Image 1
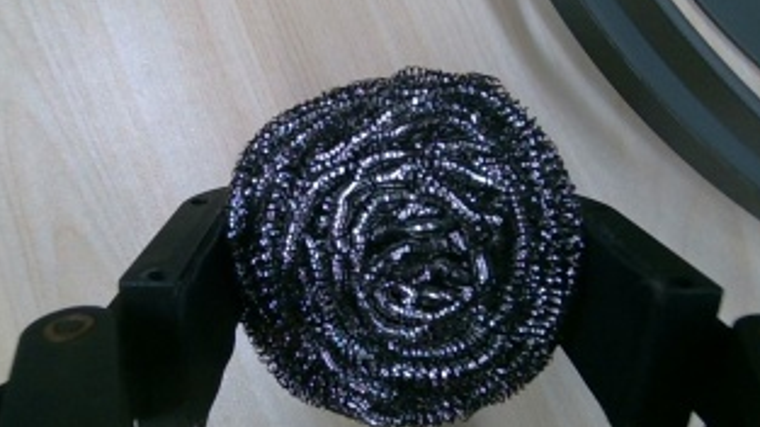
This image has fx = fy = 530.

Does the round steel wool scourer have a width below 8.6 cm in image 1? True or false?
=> True.
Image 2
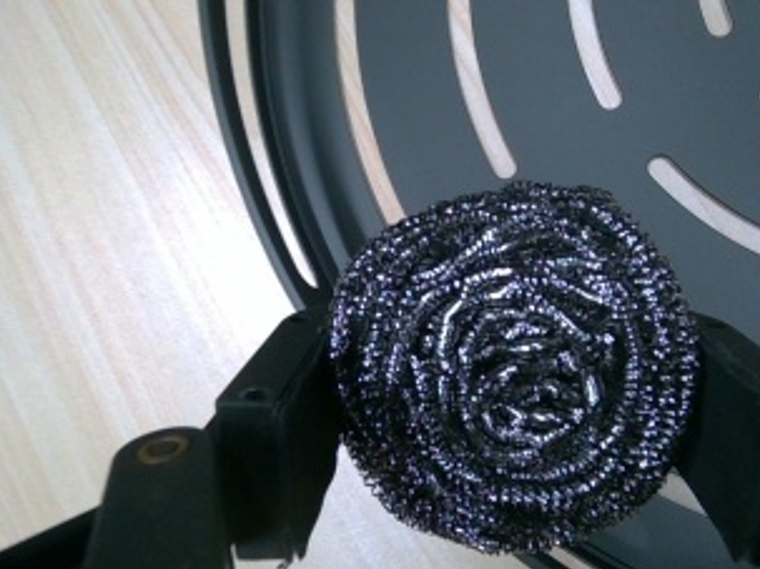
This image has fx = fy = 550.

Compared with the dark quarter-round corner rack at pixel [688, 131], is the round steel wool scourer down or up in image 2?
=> down
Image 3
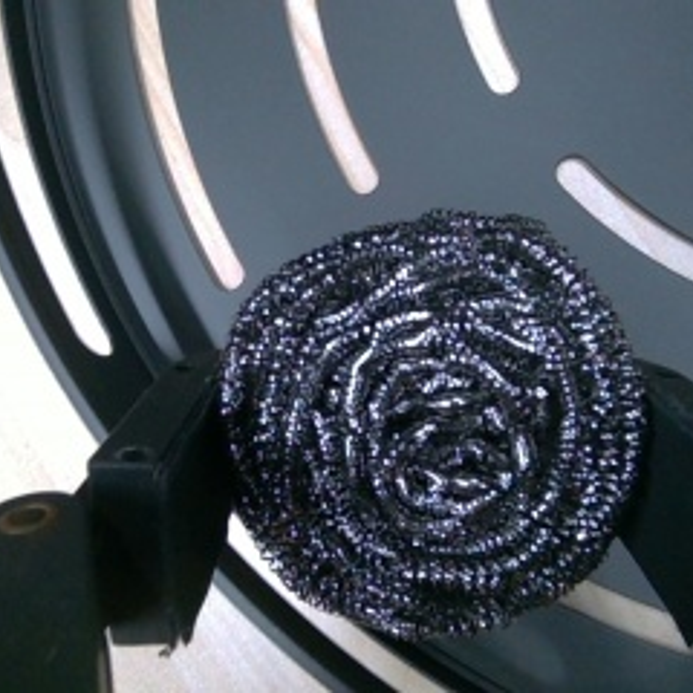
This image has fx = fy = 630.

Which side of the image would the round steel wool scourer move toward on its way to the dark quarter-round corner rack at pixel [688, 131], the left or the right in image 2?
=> right
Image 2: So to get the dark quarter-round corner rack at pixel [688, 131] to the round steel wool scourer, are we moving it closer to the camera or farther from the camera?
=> closer
